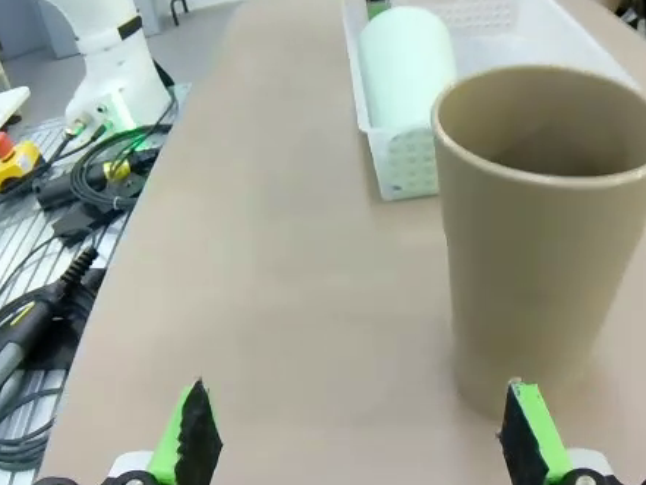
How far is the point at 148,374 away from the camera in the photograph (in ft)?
1.018

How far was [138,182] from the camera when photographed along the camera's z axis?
0.730 meters

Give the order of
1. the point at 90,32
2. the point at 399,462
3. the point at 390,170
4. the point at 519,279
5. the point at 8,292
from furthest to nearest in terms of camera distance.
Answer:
1. the point at 90,32
2. the point at 8,292
3. the point at 390,170
4. the point at 399,462
5. the point at 519,279

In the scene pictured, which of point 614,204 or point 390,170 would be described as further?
point 390,170

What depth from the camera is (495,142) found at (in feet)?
0.703

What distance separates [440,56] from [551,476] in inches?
14.24

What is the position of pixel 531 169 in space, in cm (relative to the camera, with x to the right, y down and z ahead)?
(9.1, -3.2, 22.1)

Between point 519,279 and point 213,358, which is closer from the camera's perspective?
point 519,279

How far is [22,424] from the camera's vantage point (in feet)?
1.522

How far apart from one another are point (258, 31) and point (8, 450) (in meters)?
0.645

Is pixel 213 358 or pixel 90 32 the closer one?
pixel 213 358

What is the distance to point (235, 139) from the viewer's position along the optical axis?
507mm

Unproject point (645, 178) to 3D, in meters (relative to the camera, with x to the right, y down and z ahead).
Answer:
(0.097, -0.019, 0.140)

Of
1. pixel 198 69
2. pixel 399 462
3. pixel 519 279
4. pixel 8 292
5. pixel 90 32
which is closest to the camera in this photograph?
pixel 519 279

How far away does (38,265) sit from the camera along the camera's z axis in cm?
64.8

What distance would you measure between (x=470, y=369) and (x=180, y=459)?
17.0cm

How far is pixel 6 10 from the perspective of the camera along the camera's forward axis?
3.767 metres

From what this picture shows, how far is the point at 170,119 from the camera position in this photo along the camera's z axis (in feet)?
2.824

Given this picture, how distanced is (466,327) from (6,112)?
42.84 inches

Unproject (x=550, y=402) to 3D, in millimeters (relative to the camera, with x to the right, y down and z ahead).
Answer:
(117, 84, 251)

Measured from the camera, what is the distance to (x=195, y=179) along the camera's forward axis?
0.467 metres

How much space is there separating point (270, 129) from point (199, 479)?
17.01 inches

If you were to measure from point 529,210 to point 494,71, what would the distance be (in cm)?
7.7
